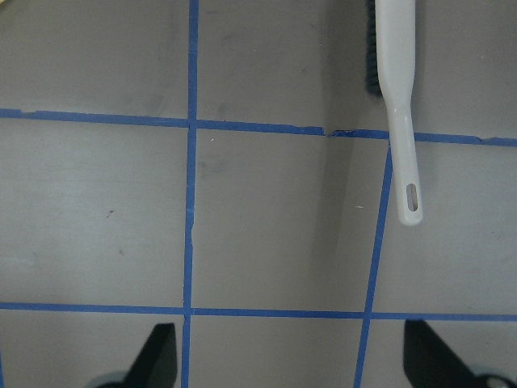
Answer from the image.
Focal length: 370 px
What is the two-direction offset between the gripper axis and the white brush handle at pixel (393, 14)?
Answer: right: 4.7 in, up: 8.5 in
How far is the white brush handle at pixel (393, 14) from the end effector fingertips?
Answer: approx 13.3 in
